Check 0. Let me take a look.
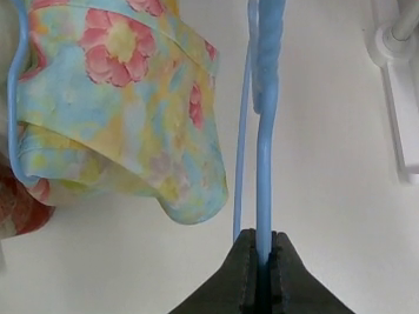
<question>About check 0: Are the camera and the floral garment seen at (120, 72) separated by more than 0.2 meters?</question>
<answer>yes</answer>
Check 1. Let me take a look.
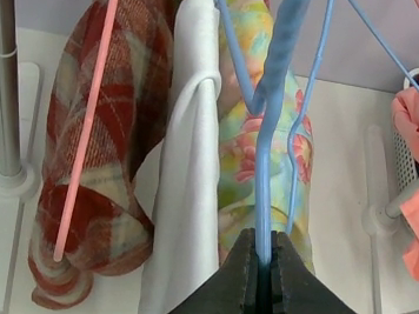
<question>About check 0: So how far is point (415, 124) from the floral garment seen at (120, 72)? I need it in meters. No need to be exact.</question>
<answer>Between point (415, 124) and the floral garment seen at (120, 72), the distance is 0.42 meters.</answer>
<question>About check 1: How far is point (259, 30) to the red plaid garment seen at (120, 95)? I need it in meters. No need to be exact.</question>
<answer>A string stretched from point (259, 30) to the red plaid garment seen at (120, 95) would measure 0.14 meters.</answer>
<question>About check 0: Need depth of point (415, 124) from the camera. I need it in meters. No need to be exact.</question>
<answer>Relative to the camera, point (415, 124) sits at a depth of 0.55 meters.</answer>
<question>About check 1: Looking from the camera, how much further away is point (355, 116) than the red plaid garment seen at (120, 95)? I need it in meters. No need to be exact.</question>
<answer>Along the optical axis, point (355, 116) is offset behind the red plaid garment seen at (120, 95) by 0.53 meters.</answer>
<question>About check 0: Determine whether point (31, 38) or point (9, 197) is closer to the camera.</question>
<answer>Of the two, point (31, 38) and point (9, 197), the one nearest the camera is point (31, 38).</answer>
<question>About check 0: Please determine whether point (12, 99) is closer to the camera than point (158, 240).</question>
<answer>yes</answer>
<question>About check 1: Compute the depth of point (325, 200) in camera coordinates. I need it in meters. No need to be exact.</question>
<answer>The distance from the camera to point (325, 200) comes out to 0.72 meters.</answer>
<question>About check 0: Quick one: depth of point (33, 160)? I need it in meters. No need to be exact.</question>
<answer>The depth of point (33, 160) is 0.24 meters.</answer>
